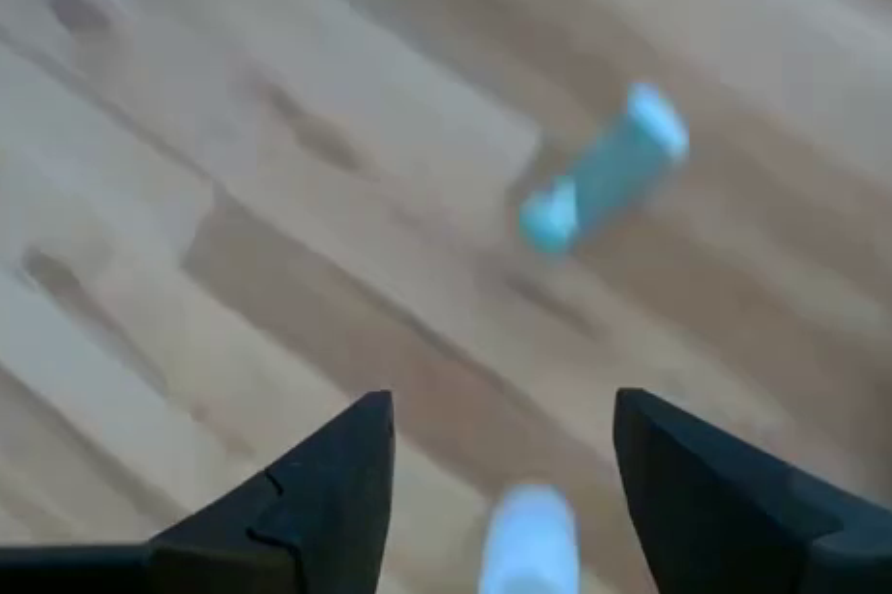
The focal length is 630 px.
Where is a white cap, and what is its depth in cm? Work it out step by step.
Location: (529, 569)
Edge pixels: (483, 566), (578, 566)
Apparent size = 578 - 483 = 95 px
True size ≈ 3.1 cm
Distance from the camera = focal length * true size / apparent size = 630 * 3.1 / 95 = 20.6 cm
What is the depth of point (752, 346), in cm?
24.0
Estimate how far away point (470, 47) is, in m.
0.248
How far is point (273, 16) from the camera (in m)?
0.259
